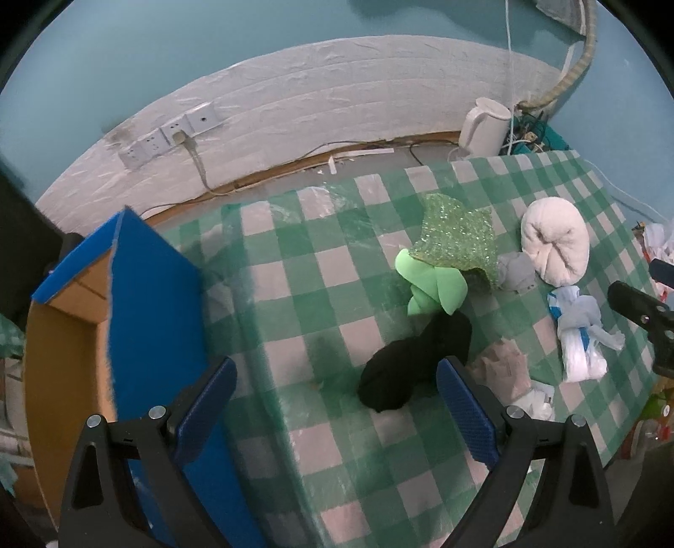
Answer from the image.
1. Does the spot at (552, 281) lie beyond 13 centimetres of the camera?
Yes.
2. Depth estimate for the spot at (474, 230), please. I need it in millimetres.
209
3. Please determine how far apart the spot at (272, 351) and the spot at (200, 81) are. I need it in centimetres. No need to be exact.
67
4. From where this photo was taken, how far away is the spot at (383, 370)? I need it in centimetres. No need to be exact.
16
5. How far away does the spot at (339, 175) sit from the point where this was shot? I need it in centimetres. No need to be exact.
77
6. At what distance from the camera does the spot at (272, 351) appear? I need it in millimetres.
185
